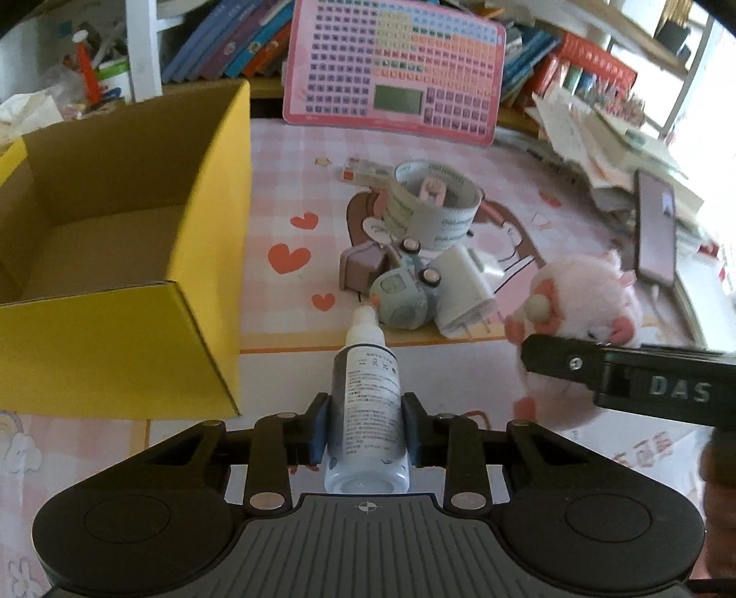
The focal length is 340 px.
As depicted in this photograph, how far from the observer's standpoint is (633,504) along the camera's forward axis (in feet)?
0.153

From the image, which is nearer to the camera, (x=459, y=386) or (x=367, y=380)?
(x=367, y=380)

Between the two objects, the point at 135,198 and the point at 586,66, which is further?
the point at 586,66

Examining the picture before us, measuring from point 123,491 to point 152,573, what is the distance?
0.084 feet

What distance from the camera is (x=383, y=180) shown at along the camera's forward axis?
0.337 metres

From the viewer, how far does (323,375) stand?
214 mm

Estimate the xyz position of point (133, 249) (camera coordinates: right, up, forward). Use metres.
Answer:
(-0.208, 0.060, 0.247)

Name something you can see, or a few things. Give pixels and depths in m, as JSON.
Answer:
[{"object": "white plug adapter", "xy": [465, 290], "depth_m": 0.222}, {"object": "pink patterned mat", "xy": [285, 184], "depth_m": 0.327}, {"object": "white spray bottle", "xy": [368, 405], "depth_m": 0.128}, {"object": "purple block", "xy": [361, 267], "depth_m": 0.232}, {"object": "pink plush toy", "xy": [584, 299], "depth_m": 0.129}, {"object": "yellow cardboard box", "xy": [138, 230], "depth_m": 0.260}]

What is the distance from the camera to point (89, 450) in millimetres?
151

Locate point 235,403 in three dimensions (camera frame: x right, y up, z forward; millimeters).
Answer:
(-71, -46, 171)

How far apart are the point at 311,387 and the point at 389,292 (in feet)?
0.252

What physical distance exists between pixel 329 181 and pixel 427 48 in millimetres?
278

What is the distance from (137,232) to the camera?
25.9 cm

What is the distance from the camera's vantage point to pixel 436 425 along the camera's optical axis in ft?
0.340

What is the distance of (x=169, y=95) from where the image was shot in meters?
0.192

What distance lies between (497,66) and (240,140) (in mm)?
436

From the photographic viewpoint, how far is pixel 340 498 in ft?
0.204

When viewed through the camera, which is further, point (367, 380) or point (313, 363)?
point (313, 363)
